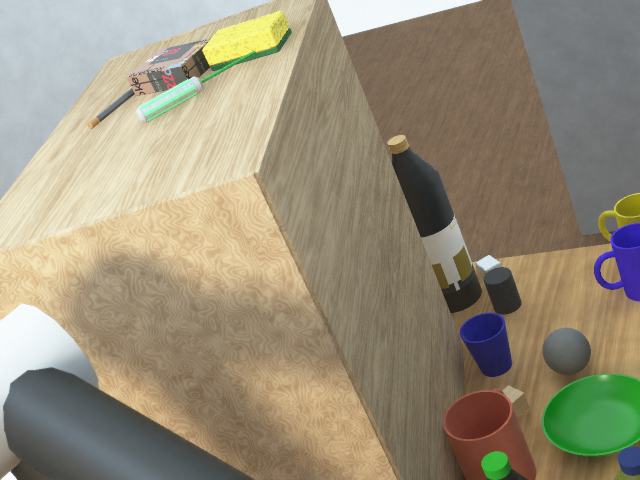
- Distance from the sponge at [247, 40] to the cup at [490, 350]? Report lengths in feet.
- Approx. 2.0 feet.
- Distance from the screwdriver at [178, 94] to the mug at [481, 422]? Report lengths in feet.
- Approx. 1.9 feet.
- Distance from the spot at pixel [436, 90] to the spot at pixel [256, 217]? Report lengths in feet.
- Approx. 13.4 feet.
